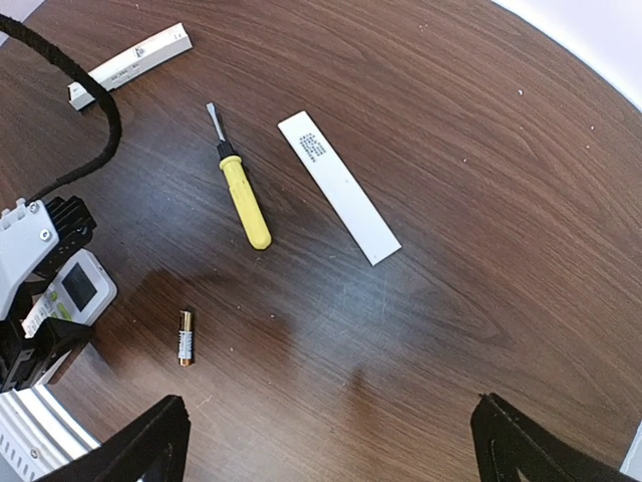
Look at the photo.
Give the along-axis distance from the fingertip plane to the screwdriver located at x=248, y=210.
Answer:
~0.186 m
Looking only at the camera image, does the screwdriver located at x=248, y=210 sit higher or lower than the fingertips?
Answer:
higher
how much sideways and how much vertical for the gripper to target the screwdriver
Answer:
0.063 m left, 0.002 m up
